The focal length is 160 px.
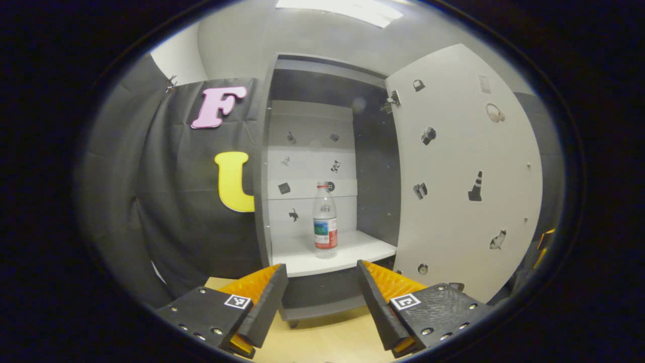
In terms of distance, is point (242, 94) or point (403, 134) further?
point (242, 94)

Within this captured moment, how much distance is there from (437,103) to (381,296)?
1.316 ft

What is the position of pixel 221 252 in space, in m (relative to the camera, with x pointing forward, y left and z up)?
(0.571, 0.460, -0.357)

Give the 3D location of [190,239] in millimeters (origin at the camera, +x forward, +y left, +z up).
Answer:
(518, 614, -290)

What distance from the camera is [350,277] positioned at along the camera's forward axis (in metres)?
0.533

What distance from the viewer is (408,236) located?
1.180 feet

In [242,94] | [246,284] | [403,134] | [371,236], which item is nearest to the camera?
[246,284]

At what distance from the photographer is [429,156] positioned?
30.1 centimetres

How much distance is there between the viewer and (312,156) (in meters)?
0.600

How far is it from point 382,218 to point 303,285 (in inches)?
15.86

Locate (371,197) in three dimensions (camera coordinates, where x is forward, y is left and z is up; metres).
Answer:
(0.553, -0.174, -0.055)

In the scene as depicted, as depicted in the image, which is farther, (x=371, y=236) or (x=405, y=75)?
(x=371, y=236)

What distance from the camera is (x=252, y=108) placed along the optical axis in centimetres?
73.0

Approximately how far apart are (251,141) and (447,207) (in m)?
0.798

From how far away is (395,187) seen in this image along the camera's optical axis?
429mm

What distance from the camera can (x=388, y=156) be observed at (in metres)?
0.452

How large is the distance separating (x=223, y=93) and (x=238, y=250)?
0.983 m

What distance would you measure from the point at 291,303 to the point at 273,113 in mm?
785

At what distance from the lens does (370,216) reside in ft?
1.822

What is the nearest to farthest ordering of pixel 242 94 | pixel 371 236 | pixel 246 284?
pixel 246 284 < pixel 371 236 < pixel 242 94

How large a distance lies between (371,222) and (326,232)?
227 millimetres

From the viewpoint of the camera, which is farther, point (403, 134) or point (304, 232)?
point (304, 232)

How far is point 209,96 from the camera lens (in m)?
0.639
